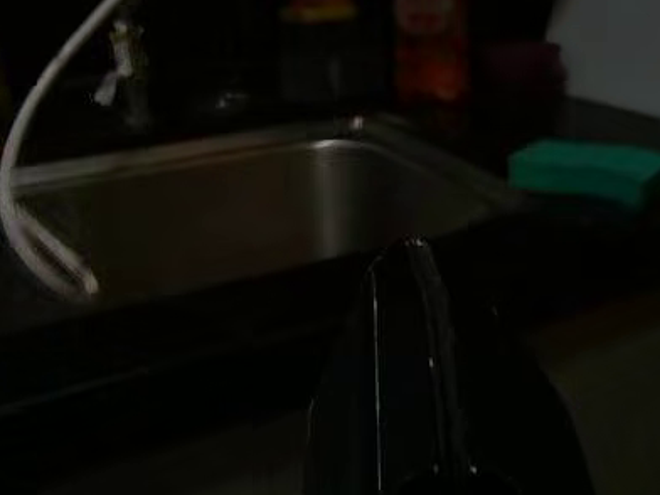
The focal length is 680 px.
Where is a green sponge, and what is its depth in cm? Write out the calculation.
Pixel: (620, 174)
Edges: (510, 155), (657, 182)
Span in pixels = √((657 − 510)² + (182 − 155)²) = 149 px
Actual span ≈ 11.5 cm
Depth = focal length × actual span ÷ span in pixels = 680 × 11.5 ÷ 149 = 52.5 cm
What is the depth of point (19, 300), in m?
0.72
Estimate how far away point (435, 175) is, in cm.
68.8
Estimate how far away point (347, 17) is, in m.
0.86
